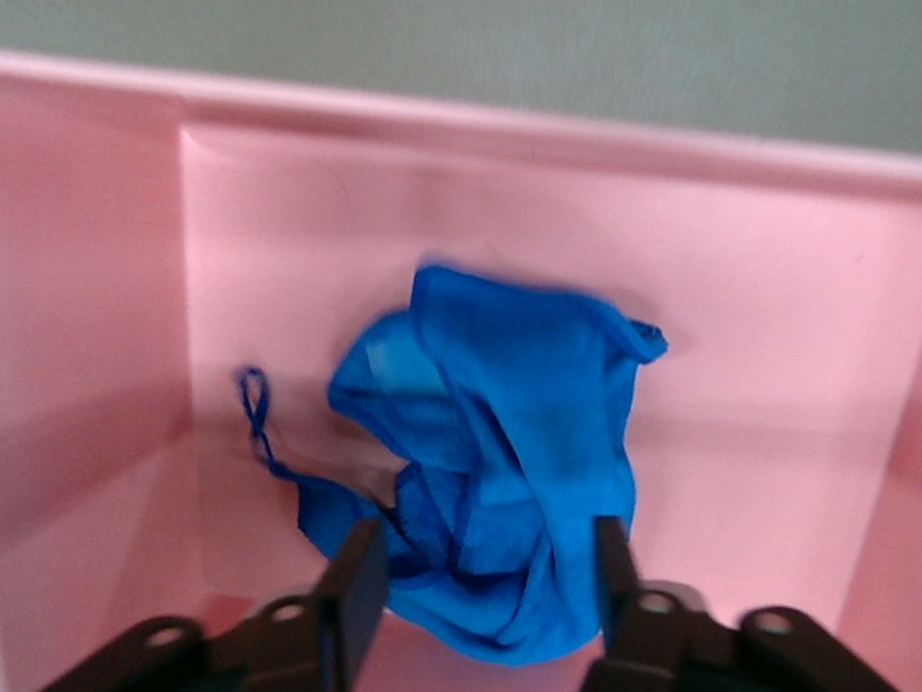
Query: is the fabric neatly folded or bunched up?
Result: bunched up and crumpled
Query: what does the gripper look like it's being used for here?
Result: it seems to be picking up or putting down a blue cloth in a pink bin.
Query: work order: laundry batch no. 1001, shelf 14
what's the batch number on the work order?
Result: the batch number is 1001.
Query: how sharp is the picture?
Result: a bit blurry and grainy
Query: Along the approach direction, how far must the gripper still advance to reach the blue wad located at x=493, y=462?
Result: 7.9 centimetres.
